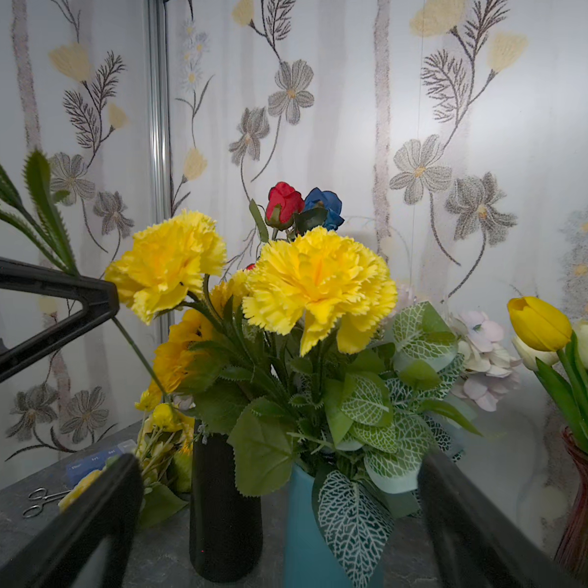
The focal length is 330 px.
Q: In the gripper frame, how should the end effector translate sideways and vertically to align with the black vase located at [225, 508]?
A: To line the gripper up with the black vase located at [225, 508] in its own frame, it should move 6.0 centimetres to the left and 30.8 centimetres down.
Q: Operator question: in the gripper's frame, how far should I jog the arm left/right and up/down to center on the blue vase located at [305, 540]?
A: In the gripper's own frame, pointing the fingers straight at the blue vase located at [305, 540] calls for a shift of 2.5 centimetres to the right and 21.4 centimetres down.
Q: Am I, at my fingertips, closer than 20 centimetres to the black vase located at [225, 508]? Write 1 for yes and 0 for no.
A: 0
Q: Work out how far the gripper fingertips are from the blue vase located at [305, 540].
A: Around 23.6 centimetres to the blue vase located at [305, 540].
